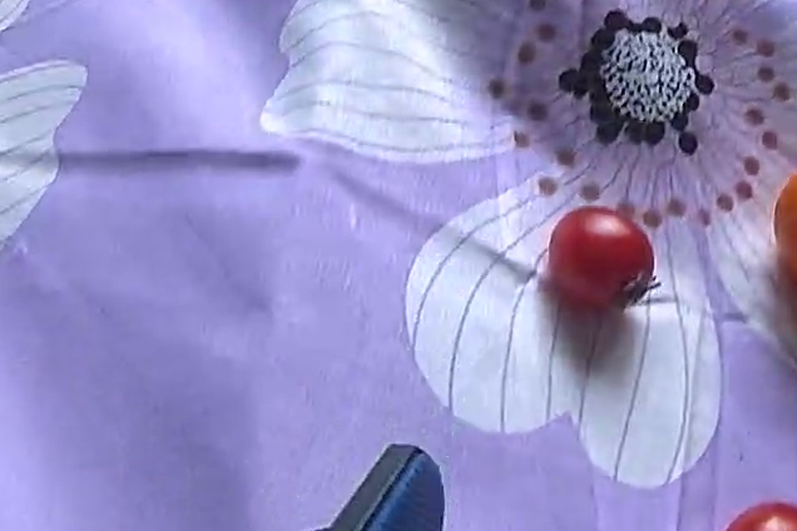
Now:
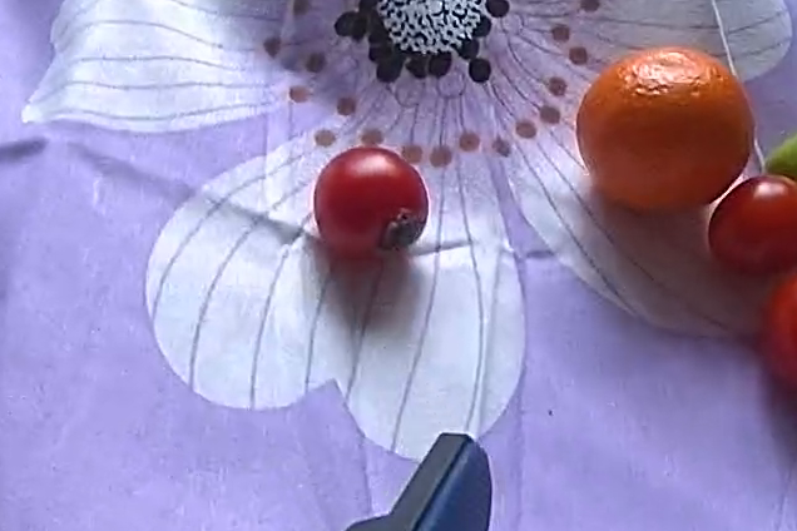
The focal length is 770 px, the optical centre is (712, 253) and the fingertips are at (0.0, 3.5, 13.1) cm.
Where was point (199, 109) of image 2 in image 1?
[440, 145]
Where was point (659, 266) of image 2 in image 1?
out of view
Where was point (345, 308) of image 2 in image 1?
[574, 349]
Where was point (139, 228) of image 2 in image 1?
[395, 257]
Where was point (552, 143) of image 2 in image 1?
[745, 217]
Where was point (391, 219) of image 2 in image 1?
[628, 280]
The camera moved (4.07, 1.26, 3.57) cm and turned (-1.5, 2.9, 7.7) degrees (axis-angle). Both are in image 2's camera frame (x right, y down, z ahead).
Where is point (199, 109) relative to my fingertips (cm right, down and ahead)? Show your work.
In image 1: (440, 145)
Lens distortion: too large to triangulate
Depth by eye ≈ 15.9 cm
Right of the camera ≈ -12.8 cm
Down from the camera ≈ -3.6 cm
From the fingertips = (right, down, depth) - fingertips = (-12.8, -3.6, 15.9) - (0.0, 3.5, 13.1) = (-12.8, -7.1, 2.8) cm
Between the fingers? no
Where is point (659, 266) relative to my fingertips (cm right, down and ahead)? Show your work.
In image 1: out of view, so can't triangulate
Depth by eye ≈ 19.8 cm
Right of the camera = (x - centre x) * depth / focal length = (659 - 712) * 19.8 / 770 = -1.4 cm
Down from the camera = (y - centre y) * depth / focal length = (266 - 253) * 19.8 / 770 = 0.3 cm
From the fingertips = (right, down, depth) - fingertips = (-1.4, 0.3, 19.8) - (0.0, 3.5, 13.1) = (-1.4, -3.2, 6.7) cm
Between the fingers? no
